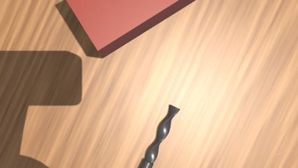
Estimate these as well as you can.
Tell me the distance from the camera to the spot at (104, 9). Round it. Estimated at 0.17 meters.
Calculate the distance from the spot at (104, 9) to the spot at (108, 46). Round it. About 0.02 meters apart.
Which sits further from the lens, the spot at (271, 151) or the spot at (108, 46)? The spot at (271, 151) lies farther out.
